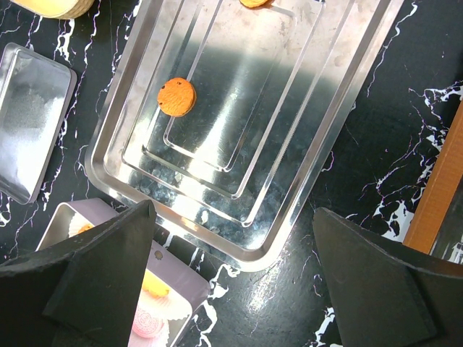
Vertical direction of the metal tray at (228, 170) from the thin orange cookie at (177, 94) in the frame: down
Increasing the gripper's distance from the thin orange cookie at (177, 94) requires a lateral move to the right.
